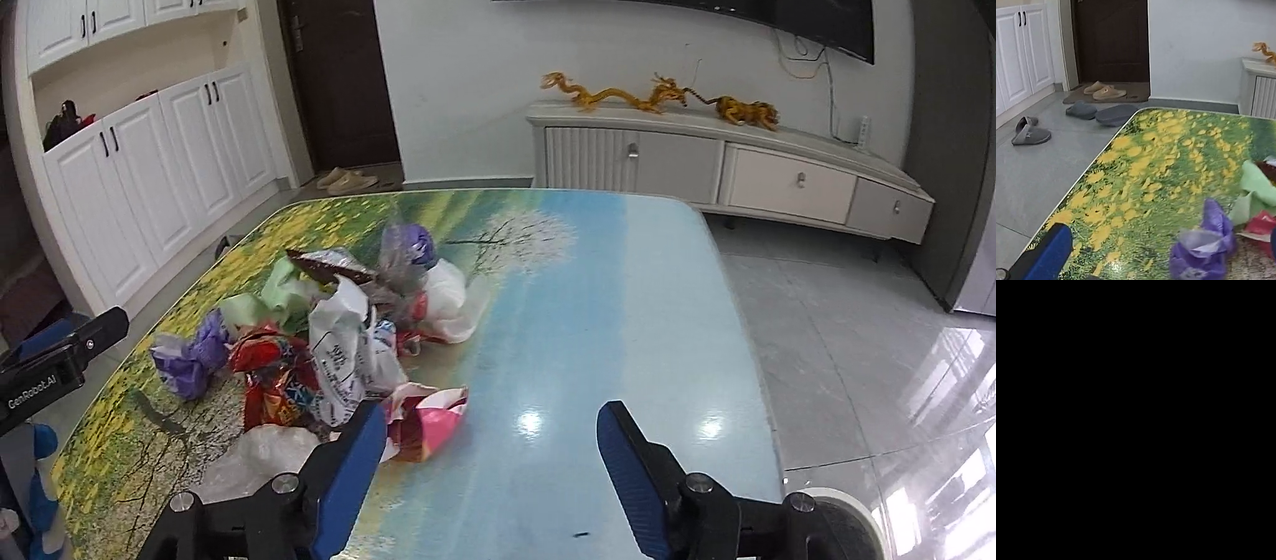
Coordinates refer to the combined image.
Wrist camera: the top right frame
1. farther from camera: the crumpled purple bag at 1202,256 than the green cloth at 1257,192?
[A] Yes
[B] No
B
2. distance from camera to the point at 1084,8?
[A] 323.7cm
[B] 210.2cm
[C] 136.5cm
[D] 498.3cm
B
3. Need the farther of the point at 1013,223 and the point at 1214,81 from the camera.
[A] the point at 1013,223
[B] the point at 1214,81
B
4. The point at 1247,19 — depth?
[A] 167.5cm
[B] 241.2cm
[C] 347.4cm
[D] 116.3cm
D
